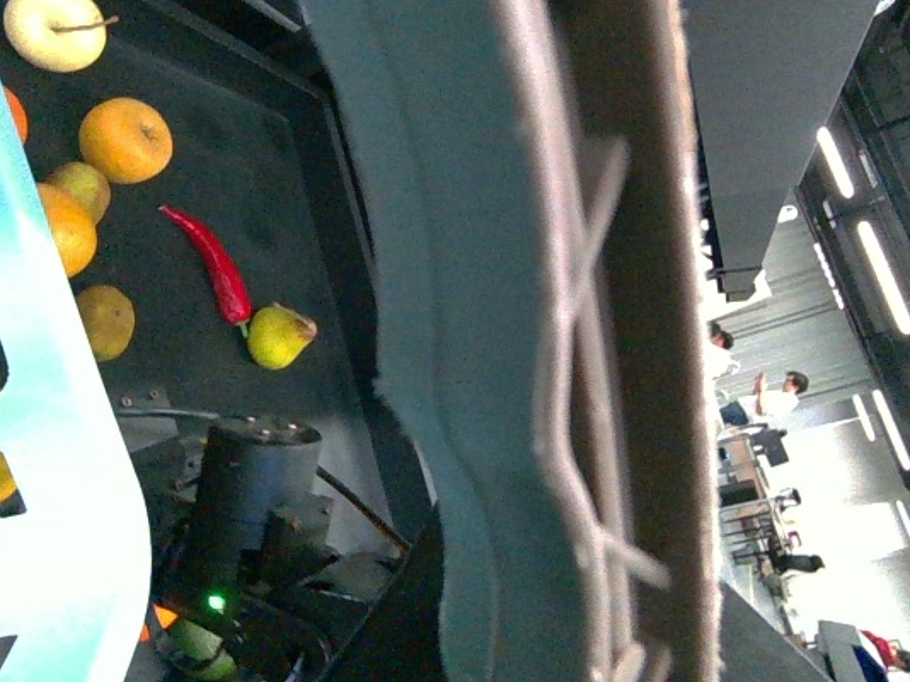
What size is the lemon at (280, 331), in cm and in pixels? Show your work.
Actual size ~ 6.8 cm
Edges: (262, 366), (292, 311)
Size in the image = sqrt((292 - 262)**2 + (366 - 311)**2) = 63 px
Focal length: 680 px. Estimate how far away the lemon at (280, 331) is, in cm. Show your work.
Distance from the camera = focal length * actual size / size in the image = 680 * 6.8 / 63 = 73.4 cm
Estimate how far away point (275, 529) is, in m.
0.358
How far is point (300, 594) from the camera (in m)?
0.347
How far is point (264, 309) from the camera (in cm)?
75.3
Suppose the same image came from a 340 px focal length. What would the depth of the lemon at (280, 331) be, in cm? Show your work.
Distance from the camera = focal length * actual size / size in the image = 340 * 6.8 / 63 = 36.7 cm
